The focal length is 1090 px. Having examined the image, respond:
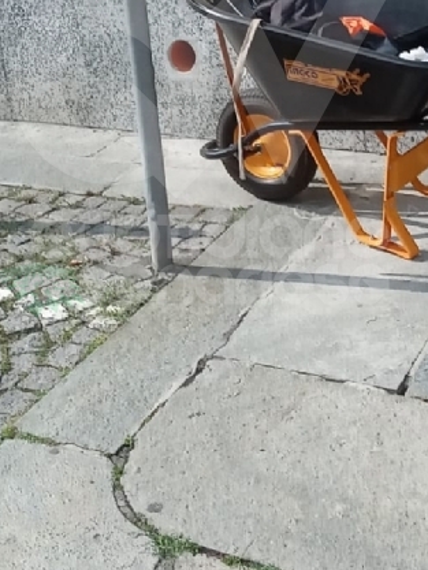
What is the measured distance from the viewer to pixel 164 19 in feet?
17.9

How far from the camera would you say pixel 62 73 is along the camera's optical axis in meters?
5.90

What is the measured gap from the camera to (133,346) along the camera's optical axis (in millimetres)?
3732

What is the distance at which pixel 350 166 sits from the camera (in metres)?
5.05

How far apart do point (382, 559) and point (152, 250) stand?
5.99ft

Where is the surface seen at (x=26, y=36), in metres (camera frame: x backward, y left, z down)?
(-5.92, 1.04, -1.37)

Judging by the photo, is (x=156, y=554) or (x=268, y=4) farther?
(x=268, y=4)

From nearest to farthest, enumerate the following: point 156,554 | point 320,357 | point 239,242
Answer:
point 156,554 → point 320,357 → point 239,242

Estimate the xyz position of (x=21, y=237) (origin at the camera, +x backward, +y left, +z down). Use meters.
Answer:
(-4.73, 0.83, -0.21)

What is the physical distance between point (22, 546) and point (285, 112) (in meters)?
1.94

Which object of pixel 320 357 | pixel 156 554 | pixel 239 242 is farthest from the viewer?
pixel 239 242

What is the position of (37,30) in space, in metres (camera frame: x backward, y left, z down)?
(-5.87, 0.97, -1.39)

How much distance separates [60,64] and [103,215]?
1.39m

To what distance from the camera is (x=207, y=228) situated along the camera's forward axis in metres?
4.60

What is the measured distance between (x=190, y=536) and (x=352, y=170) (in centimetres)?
252

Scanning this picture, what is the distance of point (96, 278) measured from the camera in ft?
14.0

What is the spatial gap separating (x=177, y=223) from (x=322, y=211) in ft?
2.03

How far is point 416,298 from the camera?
384cm

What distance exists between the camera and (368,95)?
3.77 m

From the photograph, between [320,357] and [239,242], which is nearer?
[320,357]

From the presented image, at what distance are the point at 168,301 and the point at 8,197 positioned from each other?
1508 mm

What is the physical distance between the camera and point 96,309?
13.2ft
